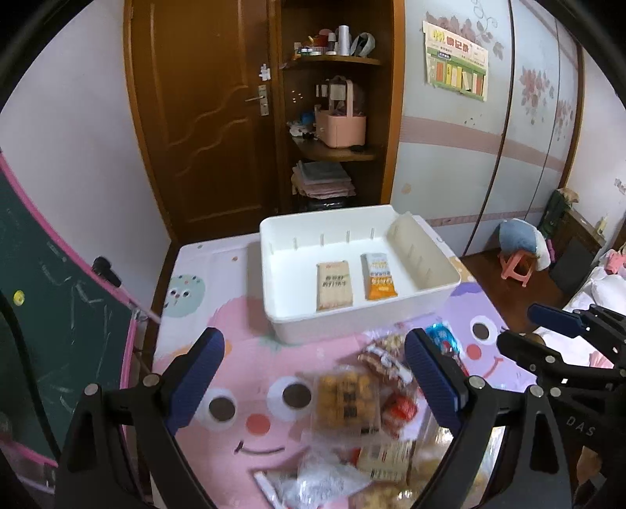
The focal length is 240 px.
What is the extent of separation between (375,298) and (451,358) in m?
0.338

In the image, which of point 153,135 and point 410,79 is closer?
point 410,79

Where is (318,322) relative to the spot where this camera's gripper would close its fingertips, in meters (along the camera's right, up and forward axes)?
(0.010, -0.043, 0.189)

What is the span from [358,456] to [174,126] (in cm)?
160.6

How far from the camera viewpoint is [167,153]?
3.840 feet

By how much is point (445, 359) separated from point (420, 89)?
1.012 meters

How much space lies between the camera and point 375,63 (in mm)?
629

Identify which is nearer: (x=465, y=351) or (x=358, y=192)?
(x=465, y=351)

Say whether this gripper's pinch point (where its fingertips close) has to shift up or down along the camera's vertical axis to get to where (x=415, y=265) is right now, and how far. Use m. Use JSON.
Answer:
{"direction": "up", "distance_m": 0.034}

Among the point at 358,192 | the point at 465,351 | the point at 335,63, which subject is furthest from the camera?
the point at 358,192

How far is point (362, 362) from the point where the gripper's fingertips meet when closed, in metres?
0.208

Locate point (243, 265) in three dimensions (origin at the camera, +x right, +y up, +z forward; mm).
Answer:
(-144, 0, 499)

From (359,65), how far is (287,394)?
1.180 m

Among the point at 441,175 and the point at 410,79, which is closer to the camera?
the point at 410,79

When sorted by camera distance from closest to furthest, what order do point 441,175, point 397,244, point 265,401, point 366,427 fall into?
point 366,427
point 265,401
point 397,244
point 441,175

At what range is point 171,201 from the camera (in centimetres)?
138.3

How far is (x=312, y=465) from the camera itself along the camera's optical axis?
0.204 m

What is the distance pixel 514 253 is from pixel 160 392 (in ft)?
6.065

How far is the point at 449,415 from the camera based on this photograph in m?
0.061

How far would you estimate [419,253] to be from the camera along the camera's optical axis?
45.5 cm

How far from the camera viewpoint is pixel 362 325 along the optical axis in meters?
0.357

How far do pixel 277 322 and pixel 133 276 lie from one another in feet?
3.666

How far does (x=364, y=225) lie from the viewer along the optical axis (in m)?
0.523

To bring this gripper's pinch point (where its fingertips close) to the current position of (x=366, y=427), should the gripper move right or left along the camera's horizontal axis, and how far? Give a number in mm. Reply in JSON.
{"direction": "right", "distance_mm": 64}

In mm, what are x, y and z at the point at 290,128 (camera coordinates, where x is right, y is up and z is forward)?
(-125, 806, 1250)

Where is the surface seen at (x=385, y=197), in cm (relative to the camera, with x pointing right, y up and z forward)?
(32.7, 29.7, 99.1)

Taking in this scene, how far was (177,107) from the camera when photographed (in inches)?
39.44
